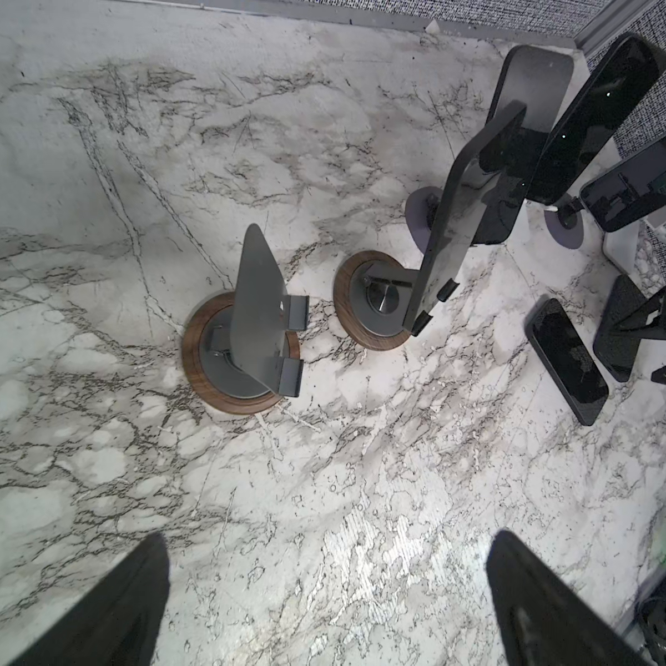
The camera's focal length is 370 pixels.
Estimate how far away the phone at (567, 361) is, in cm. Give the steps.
Real size ≈ 14.9 cm
Edges: (537, 309), (598, 413)
Size in pixels = √((598 − 537)² + (413 − 309)²) = 121 px
Distance = focal length × real size ÷ size in pixels = 370 × 14.9 ÷ 121 = 45.6 cm
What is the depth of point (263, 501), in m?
0.291
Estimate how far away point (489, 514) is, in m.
0.377
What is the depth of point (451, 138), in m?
0.452
